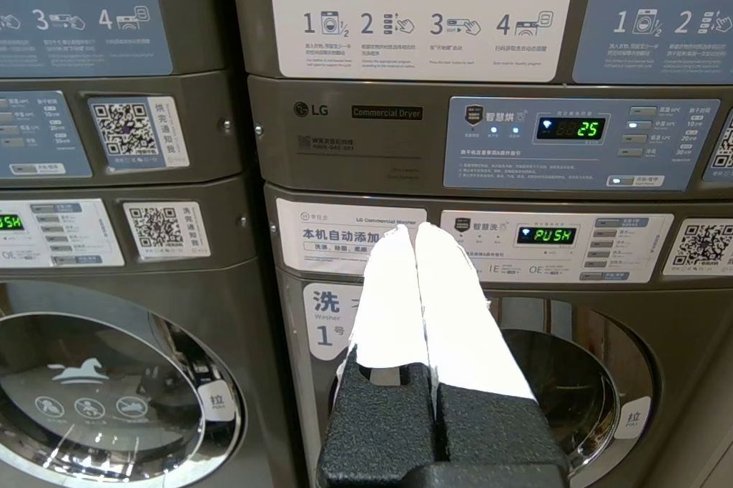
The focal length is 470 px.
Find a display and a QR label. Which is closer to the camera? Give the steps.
Display: pixel (556, 127), depth ≈ 50.7 cm
QR label: pixel (714, 241), depth ≈ 59.3 cm
Comparison: 50.7 < 59.3
Answer: display
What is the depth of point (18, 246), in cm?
63.1
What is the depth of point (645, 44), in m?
0.456
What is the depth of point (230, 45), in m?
0.540
